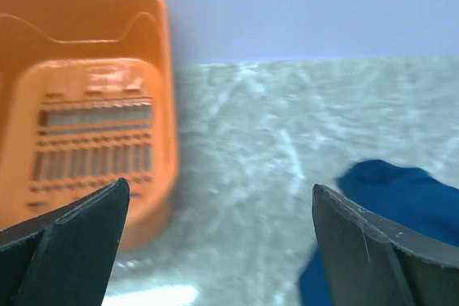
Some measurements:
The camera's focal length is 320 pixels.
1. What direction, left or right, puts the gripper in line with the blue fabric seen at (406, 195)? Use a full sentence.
To bring the tool in line with the blue fabric seen at (406, 195), nudge it right.
